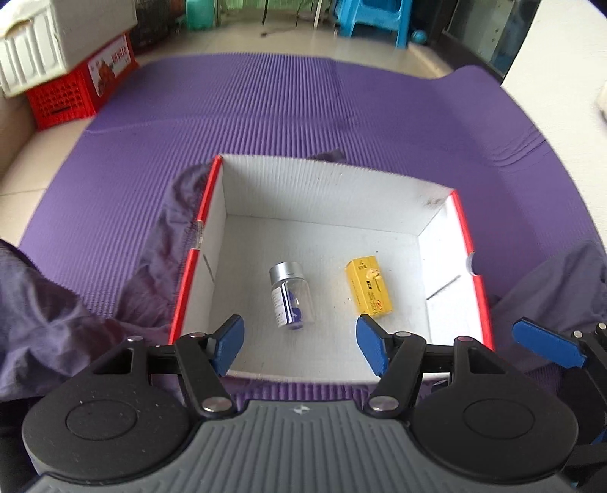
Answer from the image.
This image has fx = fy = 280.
Does the spot at pixel (533,277) lie farther from the camera than the purple ribbed mat @ (266,106)? -> No
